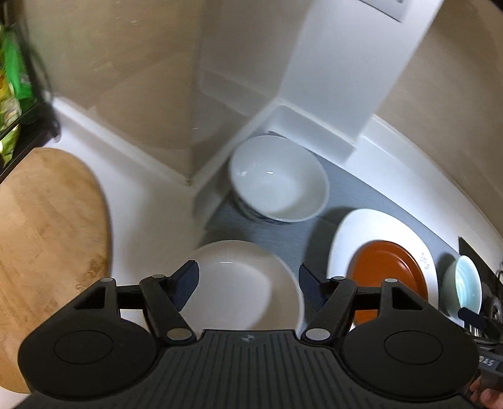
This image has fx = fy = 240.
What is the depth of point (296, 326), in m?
0.199
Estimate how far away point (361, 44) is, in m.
0.229
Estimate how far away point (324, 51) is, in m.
0.262
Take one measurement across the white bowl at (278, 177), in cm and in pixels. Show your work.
Physical span ≈ 11.8 cm
Edges: (233, 152), (323, 208)
Span in the image = √((323 − 233)² + (208 − 152)²) = 106 px
